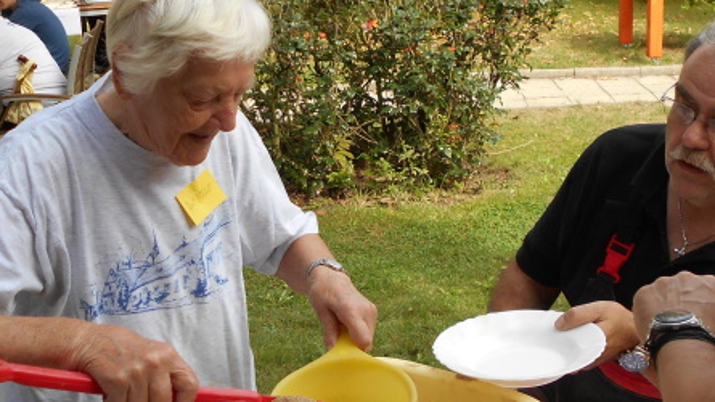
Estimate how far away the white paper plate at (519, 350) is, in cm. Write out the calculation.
Edges: (432, 348), (604, 348)
Real size ~ 30.0 cm
Size in pixels = 604 - 432 = 172 px
Focal length ~ 1030 px
Distance from the camera = focal length * real size / size in pixels = 1030 * 30.0 / 172 = 179.7 cm
